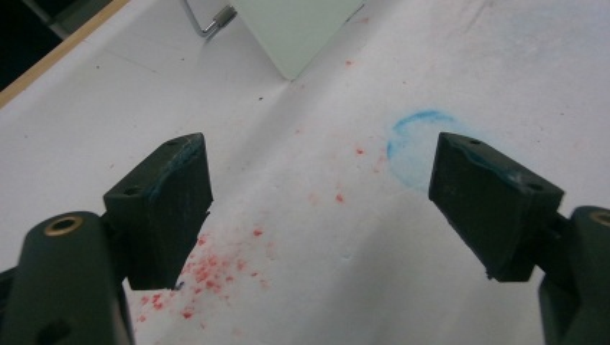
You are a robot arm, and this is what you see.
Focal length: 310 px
[INFO] the spot at pixel (19, 144) distance from viewpoint: 279 millimeters
[INFO] the spot at pixel (353, 194) distance from viewpoint: 159 millimeters
[INFO] the spot at pixel (207, 102) distance from viewpoint: 232 millimeters
[INFO] the spot at pixel (380, 78) distance from viewpoint: 194 millimeters
[INFO] the spot at pixel (216, 245) distance from viewpoint: 167 millimeters
[INFO] the spot at pixel (222, 302) distance from viewpoint: 150 millimeters
[INFO] camera range to the spot at pixel (97, 178): 224 millimeters
